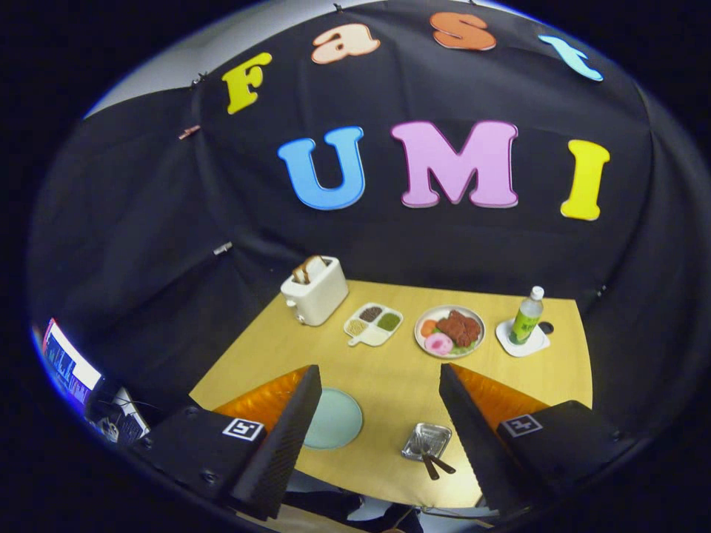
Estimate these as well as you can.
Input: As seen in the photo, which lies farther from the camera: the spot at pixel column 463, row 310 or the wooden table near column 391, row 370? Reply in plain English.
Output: The spot at pixel column 463, row 310 is further.
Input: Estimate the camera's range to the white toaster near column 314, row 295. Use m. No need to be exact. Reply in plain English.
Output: 0.74 m or so.
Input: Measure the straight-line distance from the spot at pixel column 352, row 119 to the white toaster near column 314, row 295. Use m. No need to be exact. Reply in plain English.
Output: roughly 0.63 m
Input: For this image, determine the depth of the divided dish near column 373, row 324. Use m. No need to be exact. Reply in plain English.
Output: I'd estimate 0.73 m.
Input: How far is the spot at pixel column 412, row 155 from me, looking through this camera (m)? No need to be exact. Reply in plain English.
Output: 0.61 m.
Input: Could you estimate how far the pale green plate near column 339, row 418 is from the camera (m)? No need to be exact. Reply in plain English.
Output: That's 0.47 m.
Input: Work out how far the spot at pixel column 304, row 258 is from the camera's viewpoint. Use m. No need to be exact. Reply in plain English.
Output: 1.07 m from the camera.
